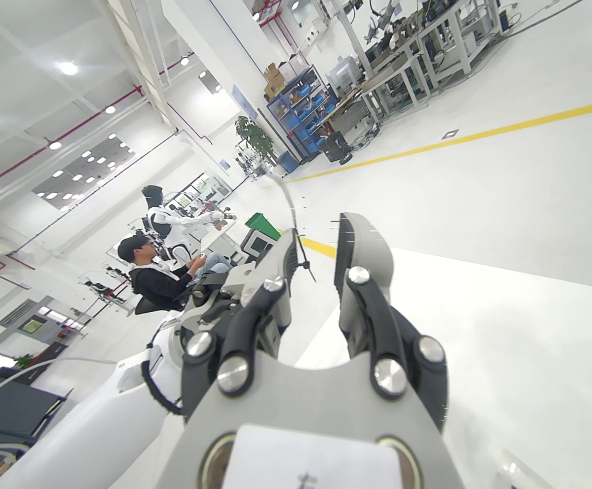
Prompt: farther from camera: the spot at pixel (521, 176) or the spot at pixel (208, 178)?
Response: the spot at pixel (208, 178)

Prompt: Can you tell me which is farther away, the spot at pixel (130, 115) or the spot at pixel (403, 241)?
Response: the spot at pixel (130, 115)

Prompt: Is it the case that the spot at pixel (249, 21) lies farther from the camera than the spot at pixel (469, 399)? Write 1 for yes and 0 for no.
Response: 1

